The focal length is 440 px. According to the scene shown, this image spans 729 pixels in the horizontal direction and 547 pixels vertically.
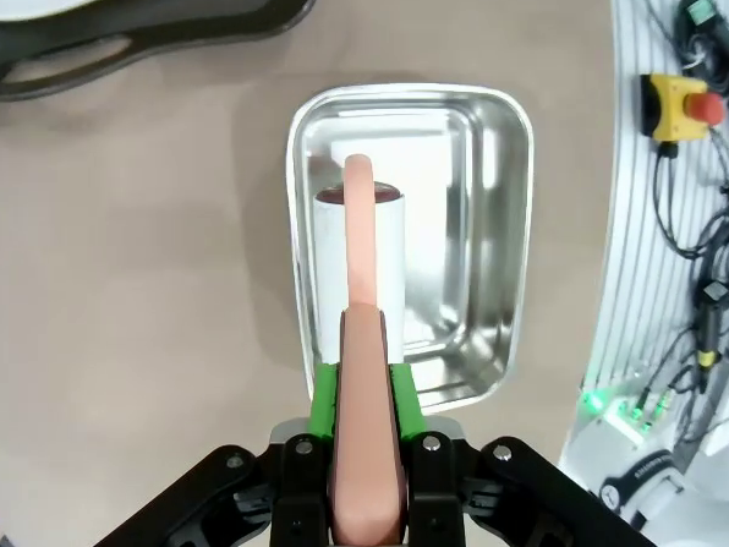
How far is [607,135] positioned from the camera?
287 millimetres

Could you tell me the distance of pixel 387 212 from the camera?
18.4 cm

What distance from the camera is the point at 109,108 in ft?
0.690

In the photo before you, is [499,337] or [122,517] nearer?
[499,337]

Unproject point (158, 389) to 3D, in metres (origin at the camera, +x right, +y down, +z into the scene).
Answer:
(-0.141, 0.080, 0.275)

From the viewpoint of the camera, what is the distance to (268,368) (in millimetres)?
288

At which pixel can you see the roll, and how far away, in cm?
[390, 261], 19.0 cm

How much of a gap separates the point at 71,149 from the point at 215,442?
0.733ft

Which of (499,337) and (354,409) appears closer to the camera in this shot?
(354,409)

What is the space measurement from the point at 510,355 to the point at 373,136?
0.507 ft

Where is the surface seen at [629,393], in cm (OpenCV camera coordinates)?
(40.9, 18.5, 58.3)

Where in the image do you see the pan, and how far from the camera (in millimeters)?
(483, 242), 272 millimeters

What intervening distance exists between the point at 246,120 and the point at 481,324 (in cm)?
19.5

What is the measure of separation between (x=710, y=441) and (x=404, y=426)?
1.006 meters

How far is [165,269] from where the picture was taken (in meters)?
0.250

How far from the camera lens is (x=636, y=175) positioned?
1.559ft

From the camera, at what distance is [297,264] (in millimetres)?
209

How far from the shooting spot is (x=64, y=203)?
22.1cm

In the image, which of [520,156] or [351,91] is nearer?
[351,91]
